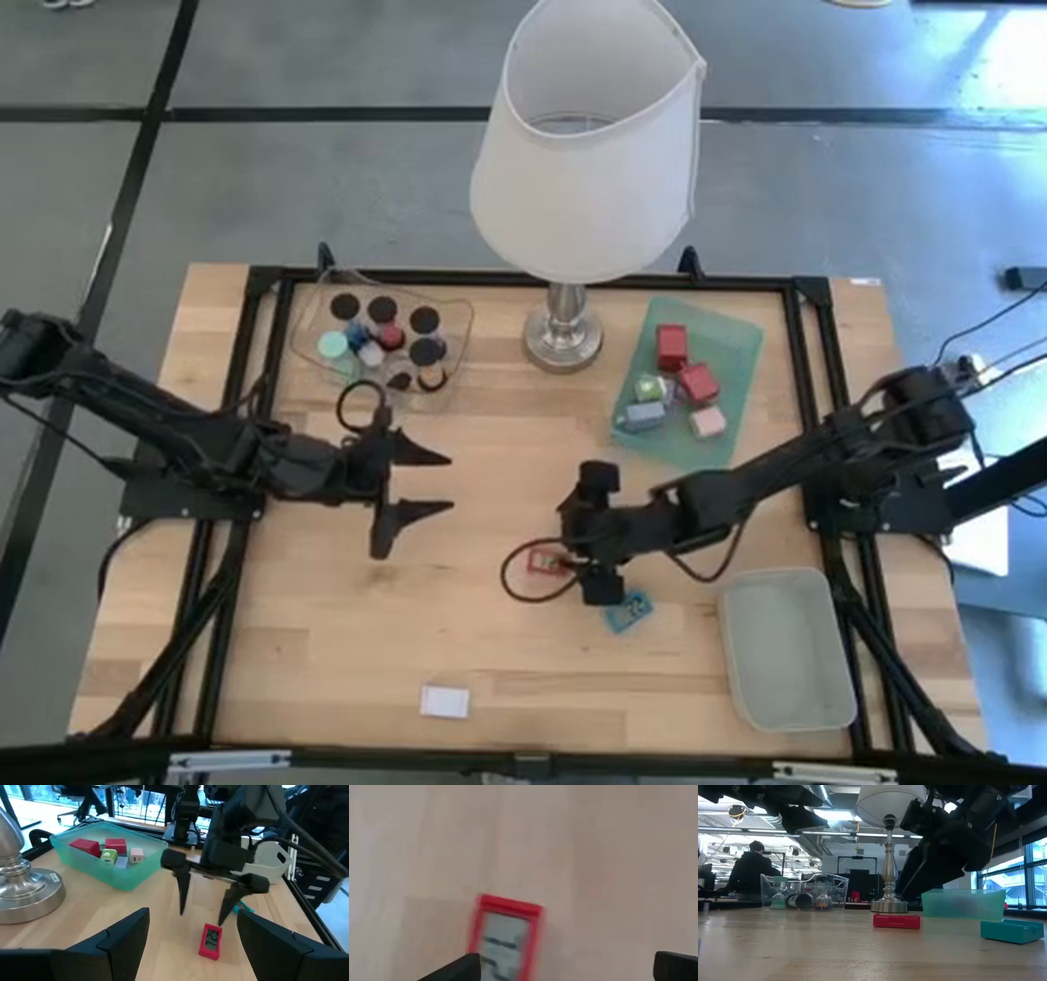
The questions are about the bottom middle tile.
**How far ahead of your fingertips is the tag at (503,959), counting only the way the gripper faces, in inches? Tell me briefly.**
1.1in ahead.

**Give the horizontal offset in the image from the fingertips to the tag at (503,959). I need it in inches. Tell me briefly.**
That's 1.2in to the left.

